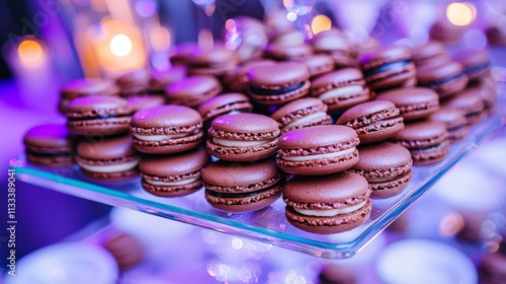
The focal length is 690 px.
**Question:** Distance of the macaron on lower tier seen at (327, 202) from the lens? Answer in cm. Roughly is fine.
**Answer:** around 38cm

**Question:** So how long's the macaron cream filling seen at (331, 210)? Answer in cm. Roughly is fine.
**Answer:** around 4cm

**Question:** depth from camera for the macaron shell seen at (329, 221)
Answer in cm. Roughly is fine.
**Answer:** around 38cm

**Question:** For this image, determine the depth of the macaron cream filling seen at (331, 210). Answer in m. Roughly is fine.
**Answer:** around 0.38m

